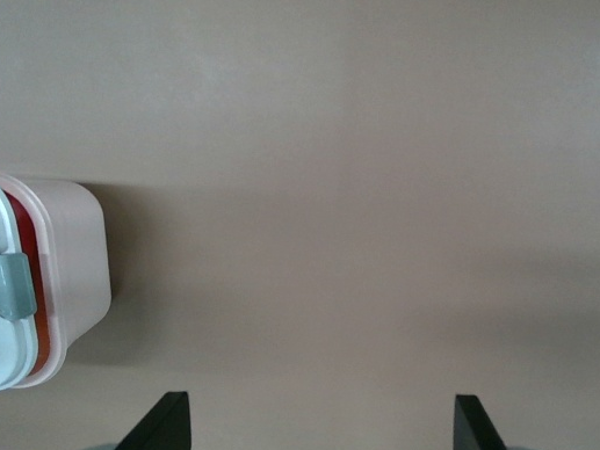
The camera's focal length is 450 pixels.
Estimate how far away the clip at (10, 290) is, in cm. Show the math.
True span ≈ 6.5 cm
Edges: (3, 252), (16, 319)
Span in the image = √((16 - 3)² + (319 - 252)²) = 68 px
Distance = focal length × true span / span in the image = 450 × 6.5 / 68 = 43.0 cm
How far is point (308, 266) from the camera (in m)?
0.58
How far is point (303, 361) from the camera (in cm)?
61.4
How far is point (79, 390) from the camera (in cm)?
64.7
